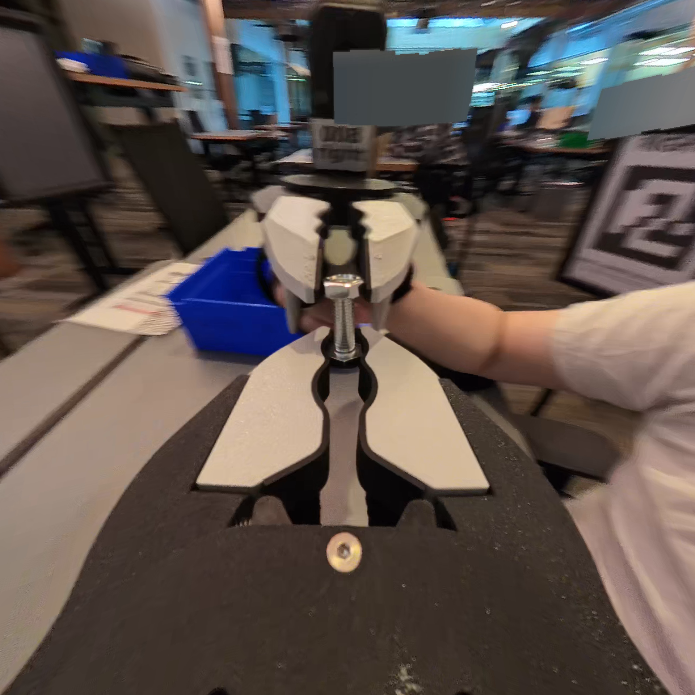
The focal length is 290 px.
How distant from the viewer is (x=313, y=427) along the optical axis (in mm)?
77

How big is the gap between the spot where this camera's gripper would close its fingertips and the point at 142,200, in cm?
515.3

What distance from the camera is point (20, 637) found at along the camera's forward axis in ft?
0.706

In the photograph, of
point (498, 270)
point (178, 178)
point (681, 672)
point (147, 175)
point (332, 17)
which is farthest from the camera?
point (498, 270)

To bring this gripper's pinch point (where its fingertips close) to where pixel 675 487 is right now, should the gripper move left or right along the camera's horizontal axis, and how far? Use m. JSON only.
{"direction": "right", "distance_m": 0.260}

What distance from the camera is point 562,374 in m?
0.318

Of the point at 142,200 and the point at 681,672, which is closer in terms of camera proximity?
the point at 681,672

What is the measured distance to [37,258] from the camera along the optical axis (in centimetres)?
243.7

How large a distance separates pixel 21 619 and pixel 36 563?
0.040 meters

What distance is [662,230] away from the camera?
511mm

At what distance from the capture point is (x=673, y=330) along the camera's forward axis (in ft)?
0.775

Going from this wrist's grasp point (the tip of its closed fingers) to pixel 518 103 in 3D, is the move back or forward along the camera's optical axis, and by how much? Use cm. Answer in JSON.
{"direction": "forward", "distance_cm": 401.2}

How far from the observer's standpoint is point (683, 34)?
3968 mm

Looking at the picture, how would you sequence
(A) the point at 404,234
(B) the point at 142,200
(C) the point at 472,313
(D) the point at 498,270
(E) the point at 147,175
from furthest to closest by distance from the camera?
(B) the point at 142,200 → (D) the point at 498,270 → (E) the point at 147,175 → (C) the point at 472,313 → (A) the point at 404,234

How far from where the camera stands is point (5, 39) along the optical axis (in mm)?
555

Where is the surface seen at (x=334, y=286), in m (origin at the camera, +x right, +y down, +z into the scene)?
(-0.004, -0.020, 0.094)

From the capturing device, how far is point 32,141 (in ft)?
2.023

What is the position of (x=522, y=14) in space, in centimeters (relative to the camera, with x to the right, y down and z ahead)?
(277.2, -528.3, 462.8)

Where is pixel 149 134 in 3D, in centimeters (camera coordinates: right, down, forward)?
(-68.3, -73.5, 100.6)

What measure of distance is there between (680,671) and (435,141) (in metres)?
2.214

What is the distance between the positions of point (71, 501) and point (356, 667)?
38.9 cm

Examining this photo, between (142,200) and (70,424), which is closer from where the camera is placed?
(70,424)

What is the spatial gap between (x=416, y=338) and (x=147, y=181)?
1.102 m

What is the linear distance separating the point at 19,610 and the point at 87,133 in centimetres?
93.3

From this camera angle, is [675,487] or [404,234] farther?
[675,487]

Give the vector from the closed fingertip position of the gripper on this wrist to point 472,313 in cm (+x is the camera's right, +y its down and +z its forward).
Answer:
(15.1, -3.3, 20.7)

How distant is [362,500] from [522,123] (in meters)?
5.864
